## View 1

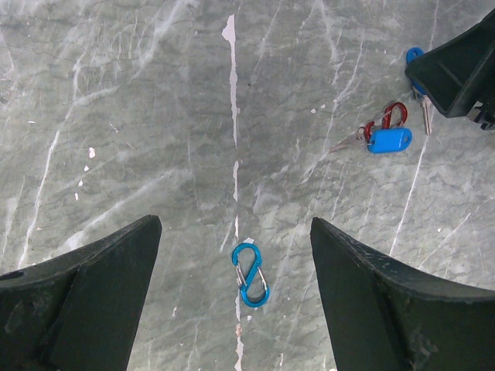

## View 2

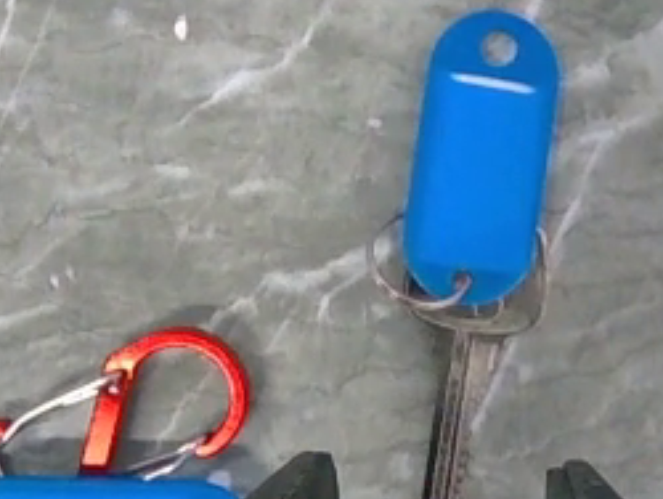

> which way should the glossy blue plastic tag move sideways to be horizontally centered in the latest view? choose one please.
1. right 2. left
2
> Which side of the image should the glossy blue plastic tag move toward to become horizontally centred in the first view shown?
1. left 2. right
1
